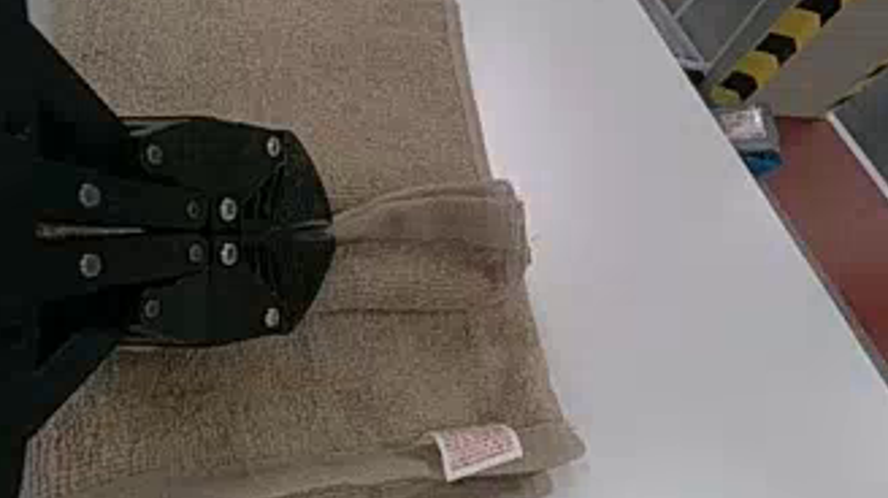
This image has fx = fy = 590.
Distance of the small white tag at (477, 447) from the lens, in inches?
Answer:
8.1 inches
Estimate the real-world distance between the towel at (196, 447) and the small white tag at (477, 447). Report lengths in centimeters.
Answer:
8.8 centimeters
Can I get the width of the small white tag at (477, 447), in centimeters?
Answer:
1.5 centimeters
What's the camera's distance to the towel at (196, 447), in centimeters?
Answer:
17.6 centimeters
